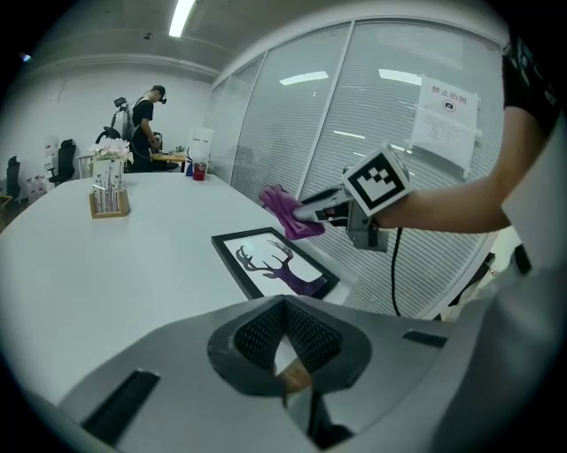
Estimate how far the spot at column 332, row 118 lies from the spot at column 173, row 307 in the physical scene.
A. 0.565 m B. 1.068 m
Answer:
B
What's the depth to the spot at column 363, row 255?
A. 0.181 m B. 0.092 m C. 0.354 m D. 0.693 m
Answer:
D
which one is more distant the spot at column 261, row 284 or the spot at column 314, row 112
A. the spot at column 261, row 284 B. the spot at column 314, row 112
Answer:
B
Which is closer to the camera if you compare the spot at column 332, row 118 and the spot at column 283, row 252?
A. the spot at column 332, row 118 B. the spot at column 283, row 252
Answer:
B
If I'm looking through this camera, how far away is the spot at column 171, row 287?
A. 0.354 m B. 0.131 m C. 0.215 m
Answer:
B
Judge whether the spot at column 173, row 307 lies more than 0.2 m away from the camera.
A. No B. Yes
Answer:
A
